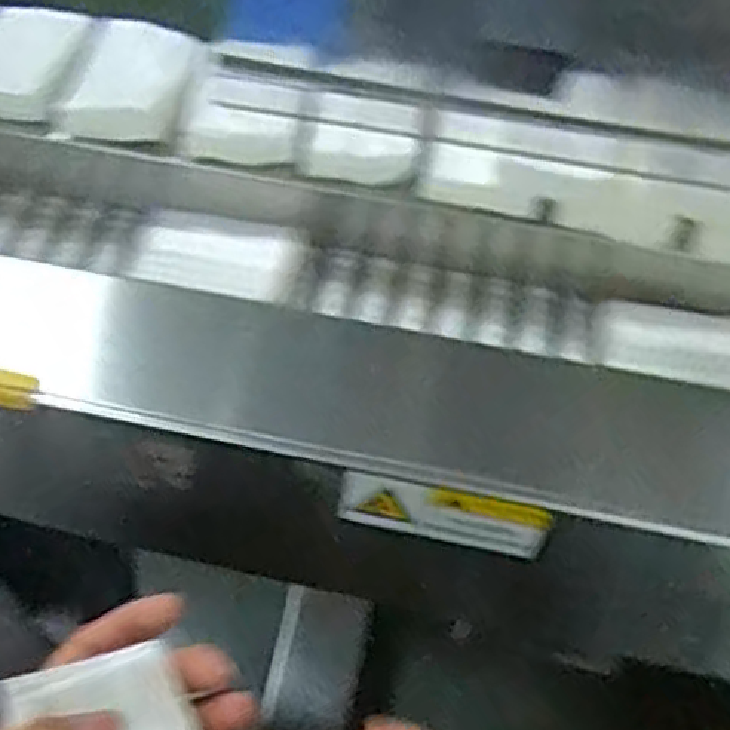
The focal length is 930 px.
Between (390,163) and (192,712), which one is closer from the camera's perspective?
(192,712)

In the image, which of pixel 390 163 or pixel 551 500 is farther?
pixel 390 163

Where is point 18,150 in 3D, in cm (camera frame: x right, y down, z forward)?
(-24.4, -15.0, 64.7)

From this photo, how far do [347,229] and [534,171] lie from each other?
0.431ft

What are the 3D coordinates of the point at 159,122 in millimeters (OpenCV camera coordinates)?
(-137, -159, 617)

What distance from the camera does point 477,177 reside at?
60.0 cm

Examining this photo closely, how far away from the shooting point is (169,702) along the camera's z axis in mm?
366

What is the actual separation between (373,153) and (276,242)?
0.088 m

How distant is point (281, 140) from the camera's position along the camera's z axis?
608 mm

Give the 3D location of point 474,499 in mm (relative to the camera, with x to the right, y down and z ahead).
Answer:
(55, 70, 489)

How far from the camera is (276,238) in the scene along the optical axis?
644mm

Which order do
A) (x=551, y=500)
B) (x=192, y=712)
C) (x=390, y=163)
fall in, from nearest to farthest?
(x=192, y=712)
(x=551, y=500)
(x=390, y=163)

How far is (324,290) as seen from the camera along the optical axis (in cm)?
64.6

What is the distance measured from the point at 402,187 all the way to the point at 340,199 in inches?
1.69

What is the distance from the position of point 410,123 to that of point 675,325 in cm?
21.1

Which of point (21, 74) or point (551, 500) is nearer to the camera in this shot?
point (551, 500)

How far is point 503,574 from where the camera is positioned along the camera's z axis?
38.09 inches

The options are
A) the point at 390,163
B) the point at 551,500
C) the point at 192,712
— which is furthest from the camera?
the point at 390,163

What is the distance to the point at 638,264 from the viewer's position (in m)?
0.660

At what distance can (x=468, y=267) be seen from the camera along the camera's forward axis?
66.8 cm

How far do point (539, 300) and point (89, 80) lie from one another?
334 millimetres

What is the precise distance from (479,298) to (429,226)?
0.198ft

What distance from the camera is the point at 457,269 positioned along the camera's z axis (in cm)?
66.9
